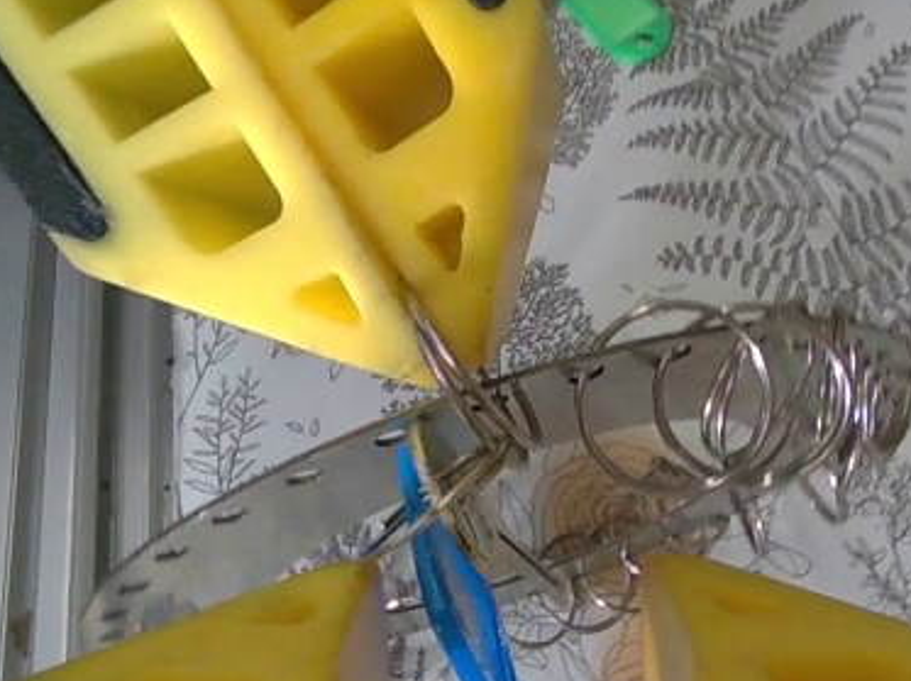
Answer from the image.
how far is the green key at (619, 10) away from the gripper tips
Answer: Approximately 0.236 m.
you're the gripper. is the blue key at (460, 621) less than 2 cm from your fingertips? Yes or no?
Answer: Yes.
